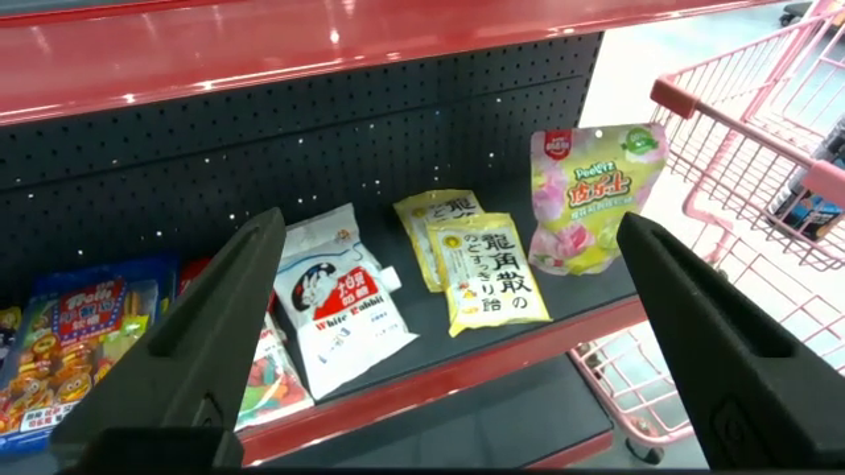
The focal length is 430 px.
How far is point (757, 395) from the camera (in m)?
0.077
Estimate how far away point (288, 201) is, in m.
0.633
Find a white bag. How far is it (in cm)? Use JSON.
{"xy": [336, 310], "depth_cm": 52.6}
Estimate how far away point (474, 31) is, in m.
0.225
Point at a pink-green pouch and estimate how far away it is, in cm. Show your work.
Position in the image: (596, 198)
Endpoints: (532, 197), (646, 200)
Size in pixels = sqrt((646 - 532)^2 + (200 - 197)^2) = 114 px
Physical size ≈ 15.2 cm
Depth = focal length * physical size / size in pixels = 430 * 15.2 / 114 = 57.3 cm
